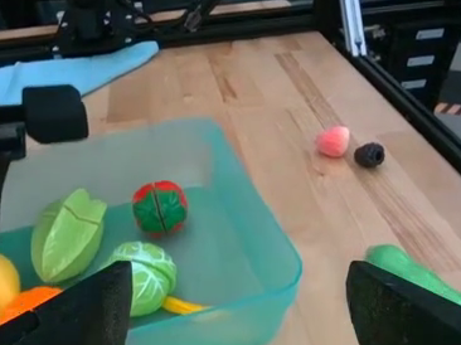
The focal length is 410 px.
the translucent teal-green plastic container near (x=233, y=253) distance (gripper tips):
8.1 inches
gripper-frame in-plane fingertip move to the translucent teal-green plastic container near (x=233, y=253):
0.4 inches right / 3.2 inches down
